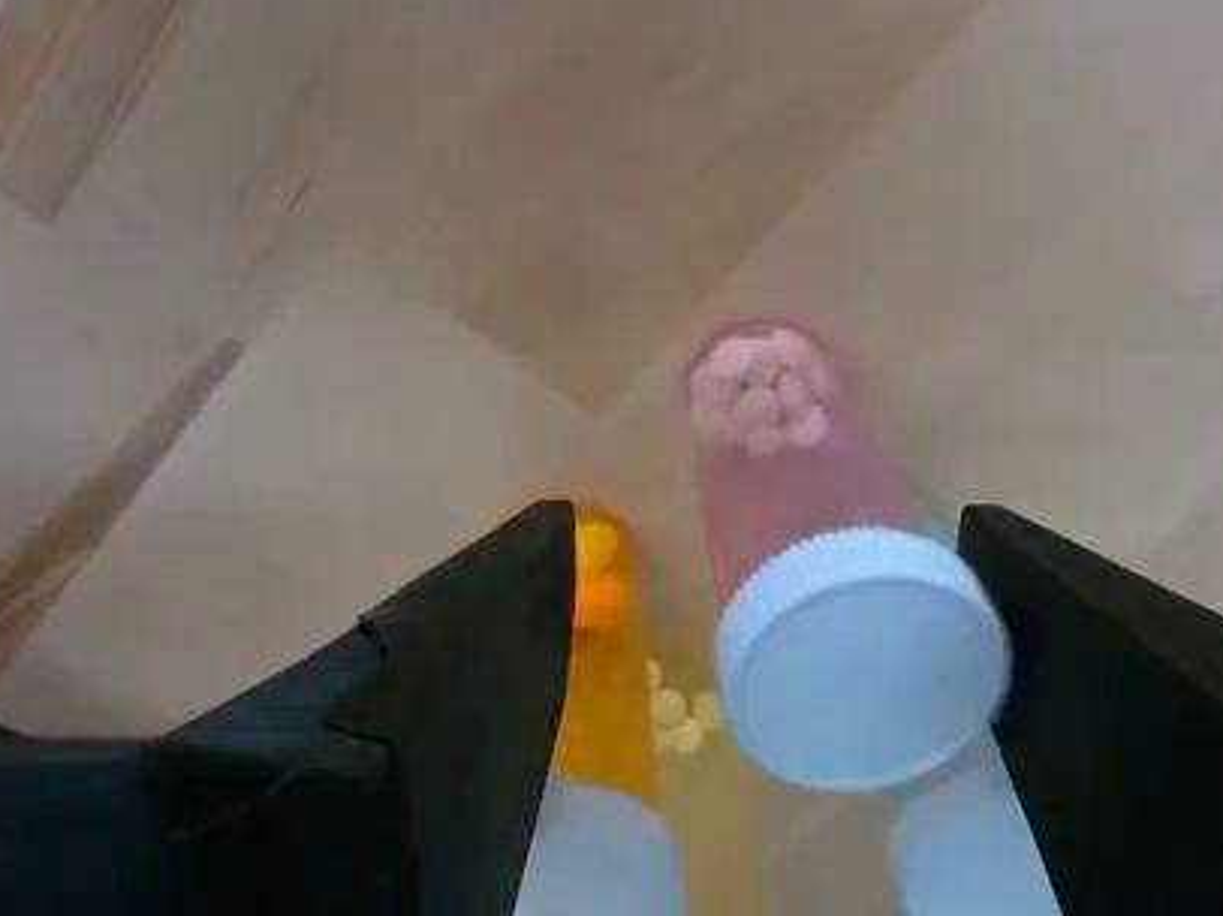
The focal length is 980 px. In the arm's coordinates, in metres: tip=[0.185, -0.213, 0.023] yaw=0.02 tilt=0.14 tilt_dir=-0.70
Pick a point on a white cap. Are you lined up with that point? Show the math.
White cap: at (863, 658)
Where the gripper would land: (786, 551)
Offset right in the image ≈ 0.002 m
Offset up in the image ≈ 0.005 m (measured in the arm's xy plane; from this camera angle, the point appears below the landing spot)
Image right, in the arm's axes = (cos(yaw), sin(yaw)) = (cos(0.02), sin(0.02)) = (1.000, 0.020)
Image up, in the arm's axes = (-sin(yaw), cos(yaw)) = (-0.020, 1.000)
Move = offset right * image right + offset up * image up = 0.002 * (1.000, 0.020) + 0.005 * (-0.020, 1.000) = (0.002, 0.005) m
Target = tip + move = (0.185, -0.213) + (0.002, 0.005) = (0.187, -0.208) m
Distance to move = sqrt(0.002^2 + 0.005^2) = 0.005 m
Lined up (within 0.02 m)? 0.005 < 0.02, so yes
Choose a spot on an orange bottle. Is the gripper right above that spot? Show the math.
Orange bottle: at (600, 622)
Where the gripper would land: (786, 551)
Offset right in the image ≈ -0.022 m
Offset up in the image ≈ -0.032 m
Image right, in the arm's axes = (cos(yaw), sin(yaw)) = (cos(0.02), sin(0.02)) = (1.000, 0.020)
Image up, in the arm's axes = (-sin(yaw), cos(yaw)) = (-0.020, 1.000)
Move = offset right * image right + offset up * image up = -0.022 * (1.000, 0.020) + (-0.032) * (-0.020, 1.000) = (-0.021, -0.032) m
Target = tip + move = (0.185, -0.213) + (-0.021, -0.032) = (0.164, -0.245) m
Distance to move = sqrt((-0.021)^2 + (-0.032)^2) = 0.038 m
Lined up (within 0.02 m)? 0.038 >= 0.02, so no
